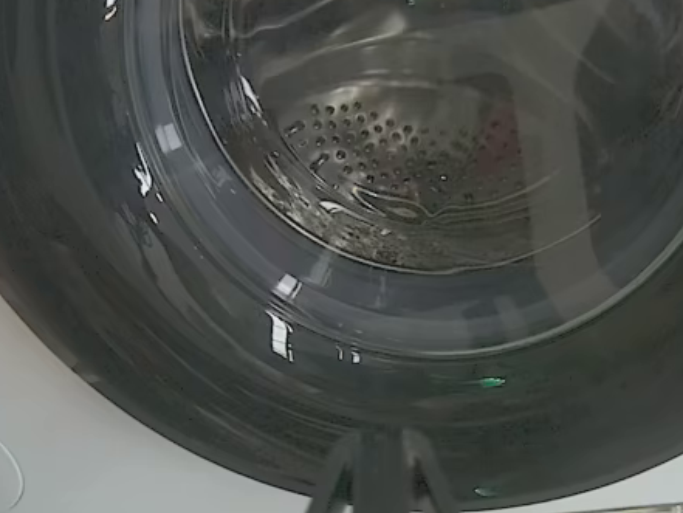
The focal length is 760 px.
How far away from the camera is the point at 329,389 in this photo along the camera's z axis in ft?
1.552

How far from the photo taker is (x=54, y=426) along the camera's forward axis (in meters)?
0.497

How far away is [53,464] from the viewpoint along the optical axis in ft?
1.672

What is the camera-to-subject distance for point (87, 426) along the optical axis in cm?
49.3

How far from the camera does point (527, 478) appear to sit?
0.437m

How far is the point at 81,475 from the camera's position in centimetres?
50.7
